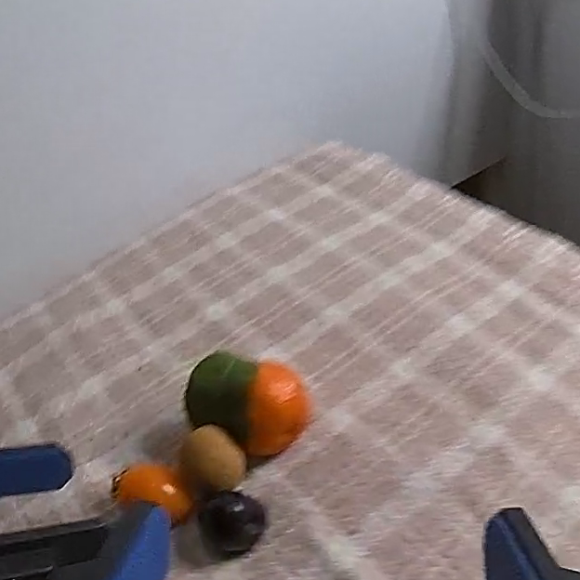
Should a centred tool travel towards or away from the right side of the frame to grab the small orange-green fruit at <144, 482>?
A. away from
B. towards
A
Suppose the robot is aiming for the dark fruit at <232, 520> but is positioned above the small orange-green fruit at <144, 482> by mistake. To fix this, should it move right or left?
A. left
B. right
B
